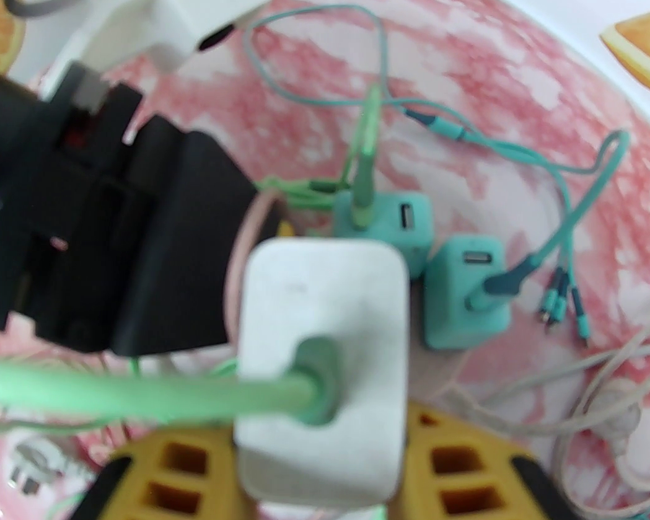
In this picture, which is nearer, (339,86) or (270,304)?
(270,304)

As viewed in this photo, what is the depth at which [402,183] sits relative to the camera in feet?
0.820

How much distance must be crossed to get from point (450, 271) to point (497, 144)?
0.481ft

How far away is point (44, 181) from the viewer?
6.5 centimetres

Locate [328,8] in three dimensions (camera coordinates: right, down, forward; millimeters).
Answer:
(3, -219, 314)

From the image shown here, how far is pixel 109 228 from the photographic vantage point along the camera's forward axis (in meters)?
0.087

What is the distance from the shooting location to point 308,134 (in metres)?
0.263

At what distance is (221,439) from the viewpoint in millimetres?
73

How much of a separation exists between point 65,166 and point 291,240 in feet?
0.161

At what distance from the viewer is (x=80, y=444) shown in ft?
0.630

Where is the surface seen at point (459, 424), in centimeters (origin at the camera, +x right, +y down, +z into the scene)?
(2.7, 3.4, 7.7)

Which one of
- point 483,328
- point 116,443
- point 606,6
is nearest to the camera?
point 483,328

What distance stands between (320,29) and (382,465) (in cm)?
32.7

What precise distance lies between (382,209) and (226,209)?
0.073 metres

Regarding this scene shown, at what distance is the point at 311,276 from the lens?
0.080 m

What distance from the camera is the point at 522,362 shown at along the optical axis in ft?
0.689

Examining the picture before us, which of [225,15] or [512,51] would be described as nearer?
[225,15]

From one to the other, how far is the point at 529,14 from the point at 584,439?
40.3 centimetres

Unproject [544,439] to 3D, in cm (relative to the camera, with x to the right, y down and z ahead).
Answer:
(12.5, 10.6, 19.3)

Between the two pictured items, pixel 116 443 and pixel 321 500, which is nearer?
pixel 321 500

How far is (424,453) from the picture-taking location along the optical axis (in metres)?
0.069

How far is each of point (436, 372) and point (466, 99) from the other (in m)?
0.200

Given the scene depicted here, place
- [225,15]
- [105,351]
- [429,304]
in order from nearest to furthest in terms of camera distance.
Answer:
[105,351] < [225,15] < [429,304]
